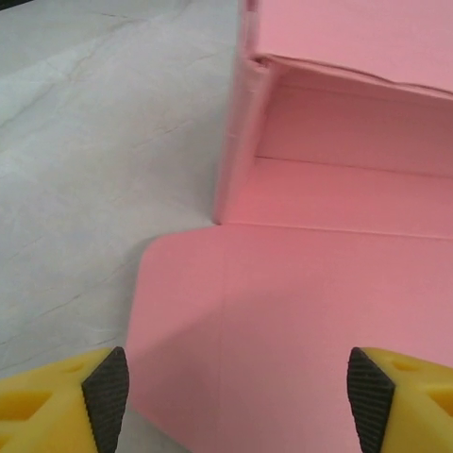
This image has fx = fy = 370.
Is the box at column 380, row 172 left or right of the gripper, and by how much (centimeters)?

right by 8.0 centimeters

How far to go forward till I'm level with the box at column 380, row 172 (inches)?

around 5.0 inches

